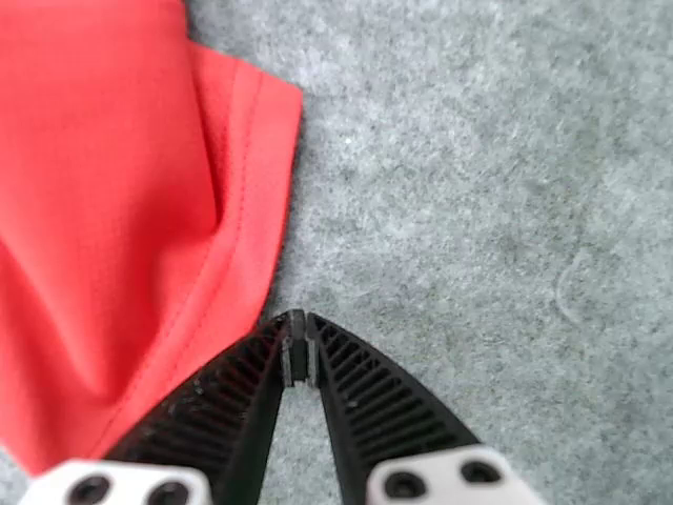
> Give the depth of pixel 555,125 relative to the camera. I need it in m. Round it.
0.13 m
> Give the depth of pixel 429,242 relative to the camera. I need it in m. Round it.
0.13 m
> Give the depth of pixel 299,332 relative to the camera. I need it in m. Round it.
0.12 m
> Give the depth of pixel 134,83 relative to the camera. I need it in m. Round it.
0.09 m
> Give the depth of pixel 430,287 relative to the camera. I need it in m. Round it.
0.13 m
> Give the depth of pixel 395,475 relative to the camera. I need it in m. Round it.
0.07 m
